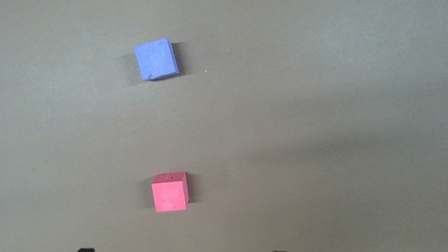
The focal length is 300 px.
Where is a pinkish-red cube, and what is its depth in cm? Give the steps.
Pixel: (171, 194)
Edges: (168, 173), (172, 210)
Size in the image = √((172 - 168)² + (210 - 173)²) = 37 px
True size ≈ 7.7 cm
Depth = focal length × true size / size in the image = 300 × 7.7 / 37 = 62.4 cm
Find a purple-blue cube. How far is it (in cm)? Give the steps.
Pixel: (155, 55)
Edges: (138, 64), (174, 55)
Size in the image = √((174 - 138)² + (64 - 55)²) = 37 px
True size ≈ 6.5 cm
Depth = focal length × true size / size in the image = 300 × 6.5 / 37 = 52.7 cm
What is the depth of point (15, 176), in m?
0.637
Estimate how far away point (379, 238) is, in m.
0.641
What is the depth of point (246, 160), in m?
0.612
